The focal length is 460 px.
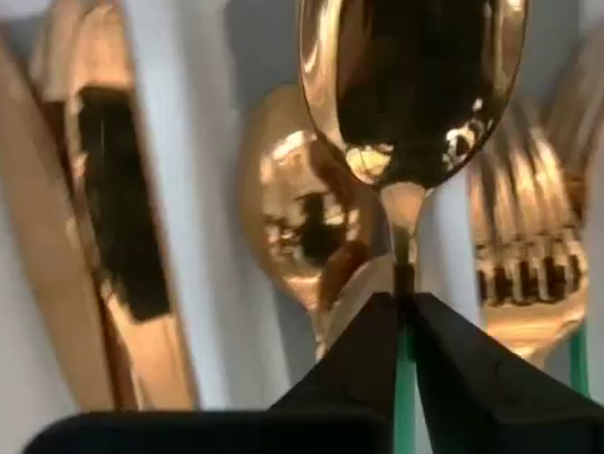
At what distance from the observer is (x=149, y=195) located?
11.8cm

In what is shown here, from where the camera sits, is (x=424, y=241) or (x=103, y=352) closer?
(x=424, y=241)

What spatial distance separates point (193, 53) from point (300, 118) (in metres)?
0.030

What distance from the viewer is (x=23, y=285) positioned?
0.134 metres

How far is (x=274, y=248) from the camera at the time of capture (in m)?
0.118

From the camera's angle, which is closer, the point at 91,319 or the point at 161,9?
the point at 161,9

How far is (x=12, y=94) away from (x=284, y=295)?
83 mm

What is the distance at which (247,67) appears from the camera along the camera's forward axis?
118mm

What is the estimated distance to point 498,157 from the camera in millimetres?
107

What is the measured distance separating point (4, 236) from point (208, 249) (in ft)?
0.181

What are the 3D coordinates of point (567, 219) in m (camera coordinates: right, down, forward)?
(0.065, -0.002, 0.106)

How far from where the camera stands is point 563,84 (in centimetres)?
10.8

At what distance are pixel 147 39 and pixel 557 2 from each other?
3.93 inches

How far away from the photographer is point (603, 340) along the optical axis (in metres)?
0.120

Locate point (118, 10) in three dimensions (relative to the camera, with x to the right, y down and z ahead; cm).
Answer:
(-4.1, -4.9, 11.0)

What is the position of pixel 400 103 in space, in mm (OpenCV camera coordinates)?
(20, -25, 90)

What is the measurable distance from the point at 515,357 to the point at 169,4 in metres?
0.103

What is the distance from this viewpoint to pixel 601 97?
10.4cm

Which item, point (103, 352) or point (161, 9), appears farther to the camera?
point (103, 352)

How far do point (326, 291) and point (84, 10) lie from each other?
0.286 feet

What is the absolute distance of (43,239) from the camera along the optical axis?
128 mm
